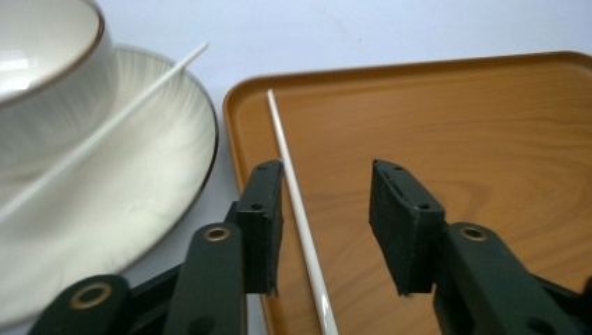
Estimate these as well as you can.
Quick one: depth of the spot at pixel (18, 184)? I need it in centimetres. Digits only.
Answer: 15.9
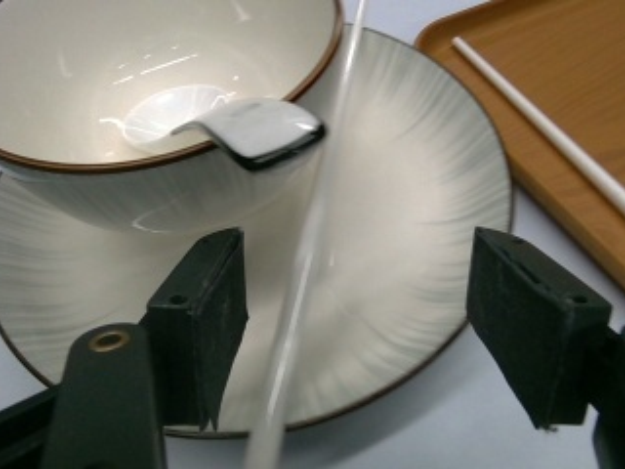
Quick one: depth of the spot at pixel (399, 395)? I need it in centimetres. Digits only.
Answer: 13.3
